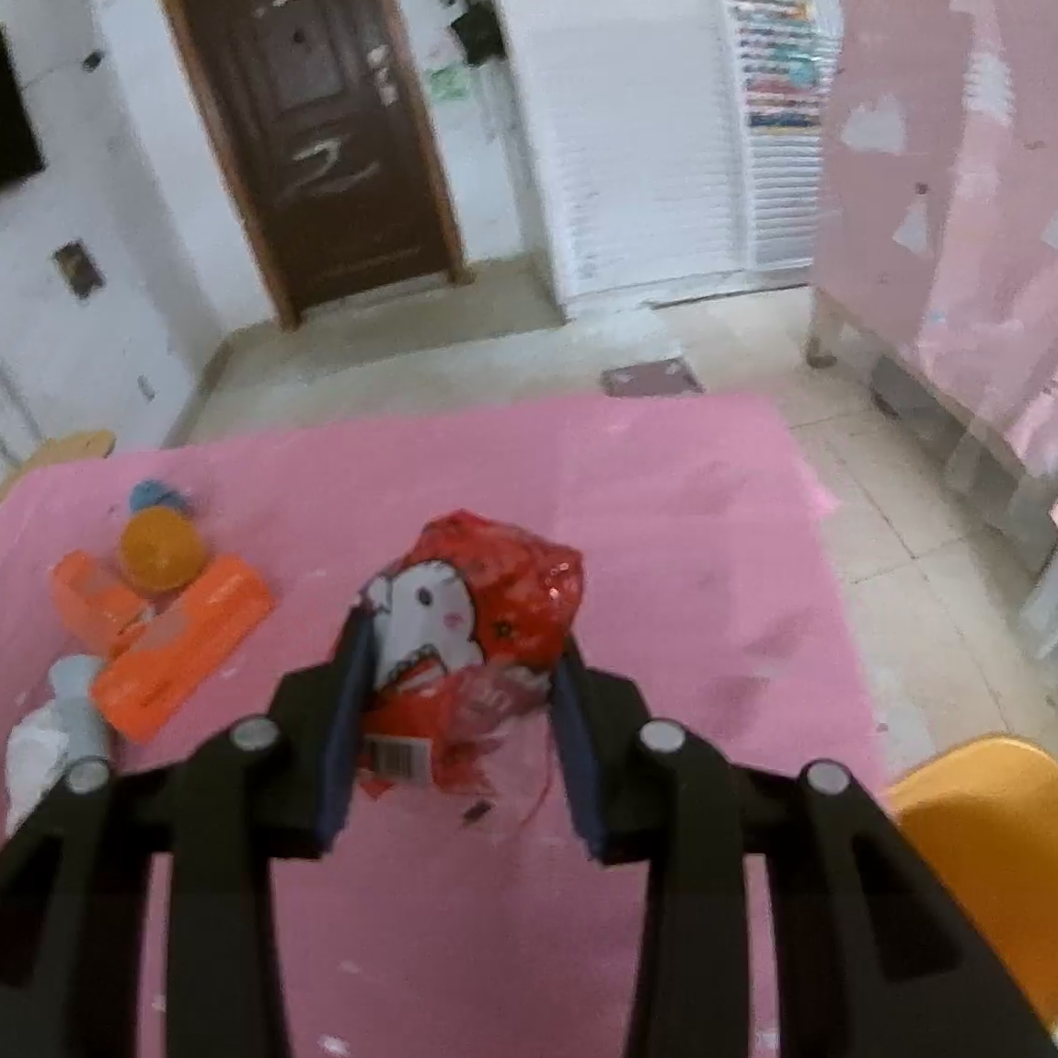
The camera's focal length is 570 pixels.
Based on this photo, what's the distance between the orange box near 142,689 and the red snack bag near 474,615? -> approximately 16.1 centimeters
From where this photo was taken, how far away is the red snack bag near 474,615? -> approximately 10.7 centimeters
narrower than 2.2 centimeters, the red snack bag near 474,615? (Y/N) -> N
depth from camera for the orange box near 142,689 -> approximately 19.0 centimeters
